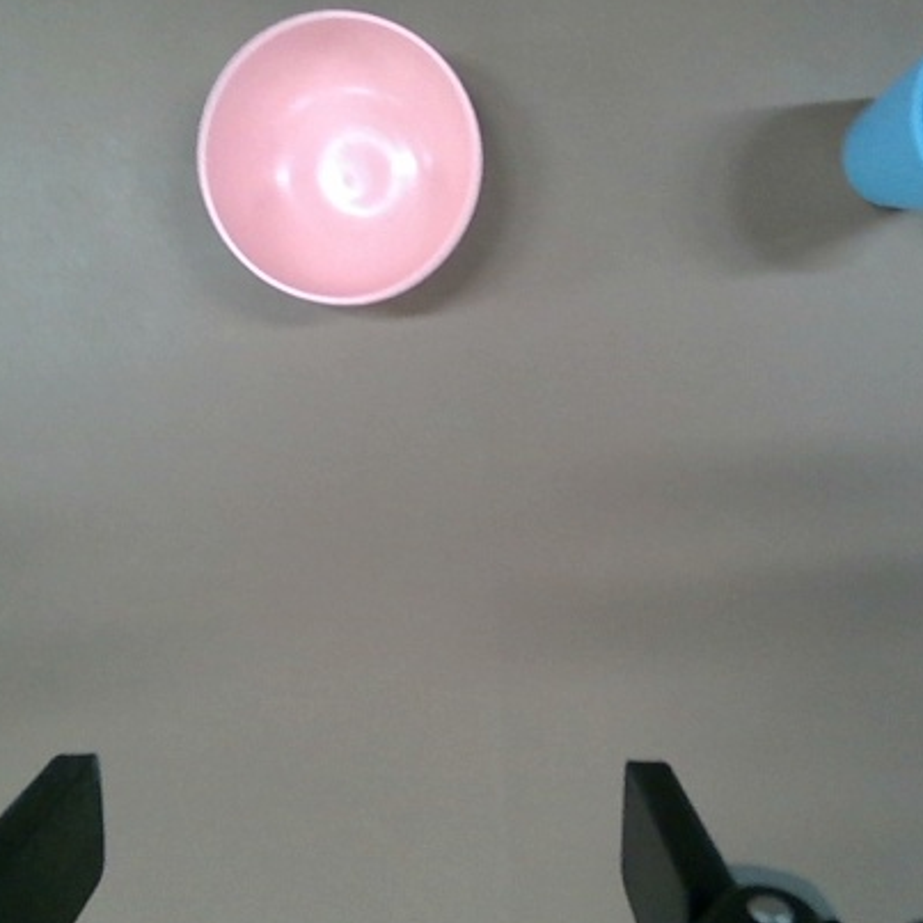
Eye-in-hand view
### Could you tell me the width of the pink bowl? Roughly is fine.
Best guess: 14 cm.

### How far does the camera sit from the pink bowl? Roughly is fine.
I'd estimate 46 cm.

